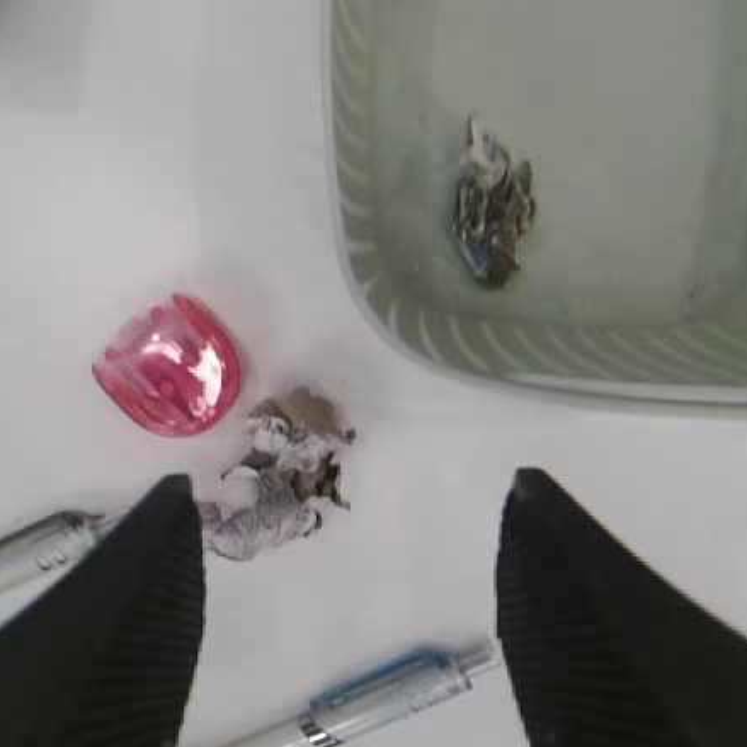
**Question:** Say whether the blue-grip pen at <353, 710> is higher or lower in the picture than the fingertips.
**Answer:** Lower

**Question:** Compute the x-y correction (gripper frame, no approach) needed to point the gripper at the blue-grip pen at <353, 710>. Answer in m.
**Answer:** 0.003 right; 0.143 down

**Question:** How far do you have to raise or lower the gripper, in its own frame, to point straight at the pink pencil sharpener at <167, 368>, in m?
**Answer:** 0.043 down

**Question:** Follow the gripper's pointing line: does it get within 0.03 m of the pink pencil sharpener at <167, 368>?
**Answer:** No

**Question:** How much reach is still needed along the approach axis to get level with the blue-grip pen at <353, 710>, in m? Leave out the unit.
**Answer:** 0.086

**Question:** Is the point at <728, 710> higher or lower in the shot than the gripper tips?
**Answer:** Lower

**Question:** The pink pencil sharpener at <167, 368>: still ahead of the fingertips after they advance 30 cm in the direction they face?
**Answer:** No

